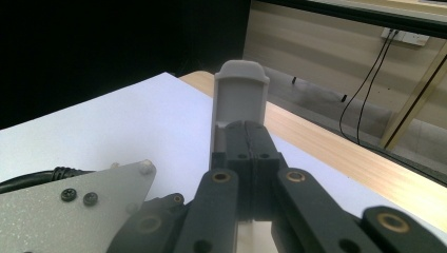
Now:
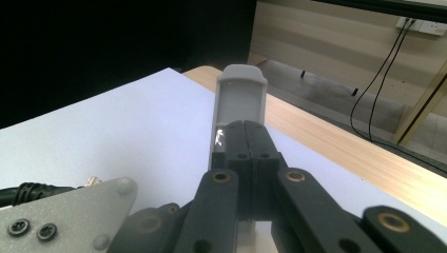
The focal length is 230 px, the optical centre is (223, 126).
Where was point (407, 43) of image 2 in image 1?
[391, 52]
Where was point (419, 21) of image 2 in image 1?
[402, 32]
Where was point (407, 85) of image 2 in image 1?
[392, 92]
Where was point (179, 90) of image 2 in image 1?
[176, 93]
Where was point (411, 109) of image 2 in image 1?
[397, 114]
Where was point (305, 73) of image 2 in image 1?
[296, 79]
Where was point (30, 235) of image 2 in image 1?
[77, 200]
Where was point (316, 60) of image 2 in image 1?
[307, 67]
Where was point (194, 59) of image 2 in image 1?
[188, 64]
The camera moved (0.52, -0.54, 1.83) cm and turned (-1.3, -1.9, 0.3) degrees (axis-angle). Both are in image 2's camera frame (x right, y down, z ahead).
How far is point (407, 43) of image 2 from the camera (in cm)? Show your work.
Match in image 1: (391, 52)
Lens distortion: small
Corrected for the turn = (391, 52) rotated by (1.3, 1.9, -0.3) degrees = (404, 43)
Shift in x = 404 - 407 = -3 px, too small to triangulate
Depth by eye ≈ 103.0 cm
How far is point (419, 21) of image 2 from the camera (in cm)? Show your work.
Match in image 1: (402, 32)
Lens distortion: small
Corrected for the turn = (402, 32) rotated by (1.3, 1.9, -0.3) degrees = (416, 22)
Shift in x = 416 - 419 = -3 px, too small to triangulate
Depth by eye ≈ 96.0 cm
